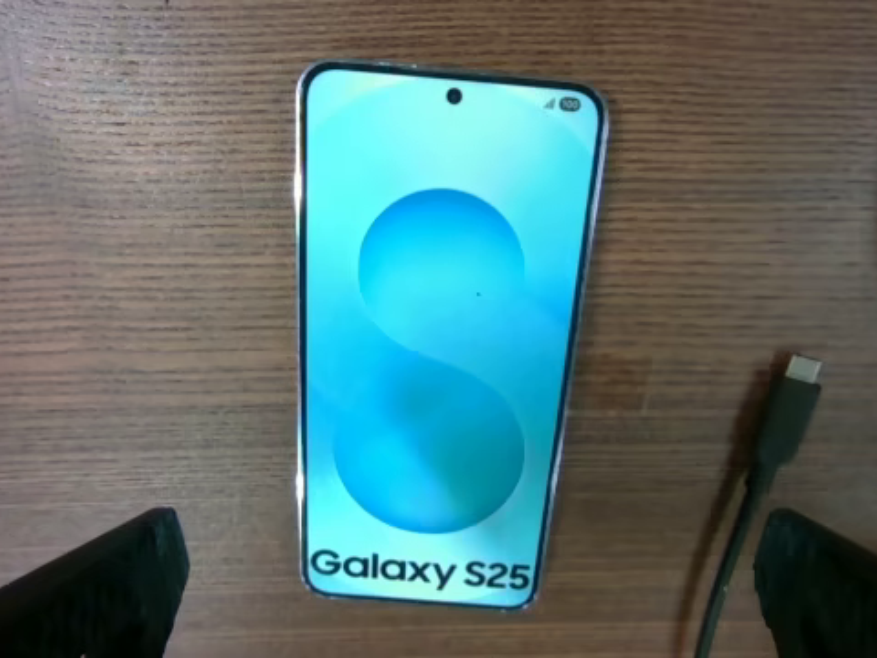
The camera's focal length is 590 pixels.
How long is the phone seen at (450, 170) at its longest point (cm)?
14.5 centimetres.
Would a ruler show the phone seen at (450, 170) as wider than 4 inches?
No.
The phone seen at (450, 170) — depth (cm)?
13.9 centimetres.
